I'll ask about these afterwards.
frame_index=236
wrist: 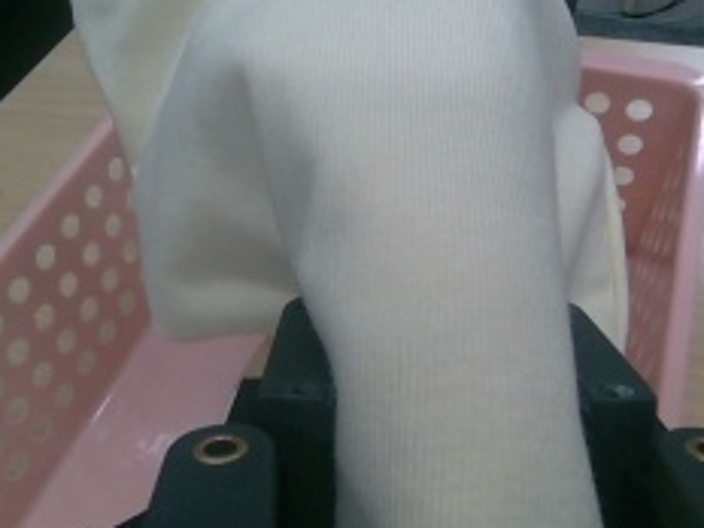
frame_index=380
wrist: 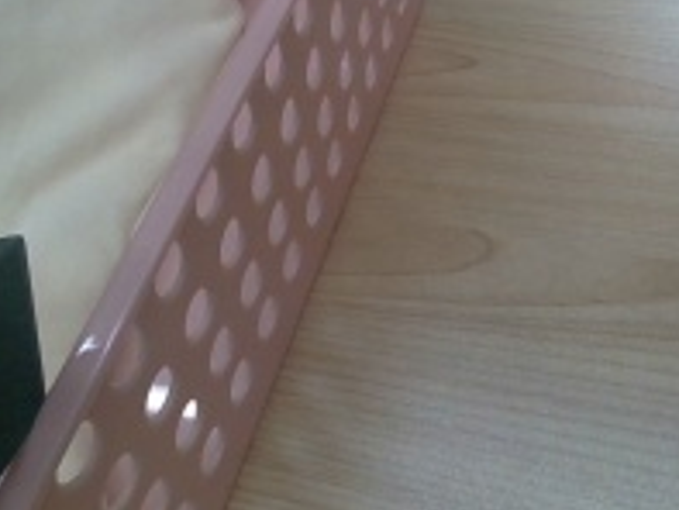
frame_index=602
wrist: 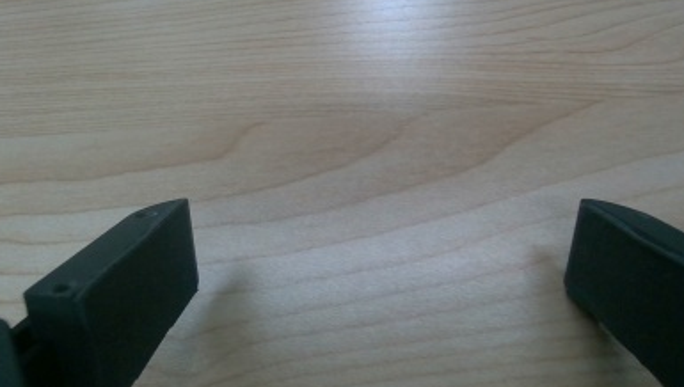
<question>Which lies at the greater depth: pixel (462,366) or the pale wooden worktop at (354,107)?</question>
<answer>the pale wooden worktop at (354,107)</answer>
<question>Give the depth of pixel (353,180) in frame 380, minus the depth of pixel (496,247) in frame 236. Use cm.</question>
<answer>13.1 centimeters</answer>
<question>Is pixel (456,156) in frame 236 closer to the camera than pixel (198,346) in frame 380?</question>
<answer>yes</answer>
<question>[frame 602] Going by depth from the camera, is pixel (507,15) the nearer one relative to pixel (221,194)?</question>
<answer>no</answer>
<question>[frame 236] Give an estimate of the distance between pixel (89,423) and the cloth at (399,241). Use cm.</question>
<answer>around 22.8 centimeters</answer>
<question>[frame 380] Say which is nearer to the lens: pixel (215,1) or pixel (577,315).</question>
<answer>pixel (577,315)</answer>
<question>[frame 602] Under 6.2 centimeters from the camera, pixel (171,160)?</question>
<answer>no</answer>
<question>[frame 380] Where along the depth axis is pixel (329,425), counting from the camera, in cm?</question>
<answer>around 17.3 centimeters</answer>
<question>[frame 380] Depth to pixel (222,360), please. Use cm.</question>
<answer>around 14.8 centimeters</answer>
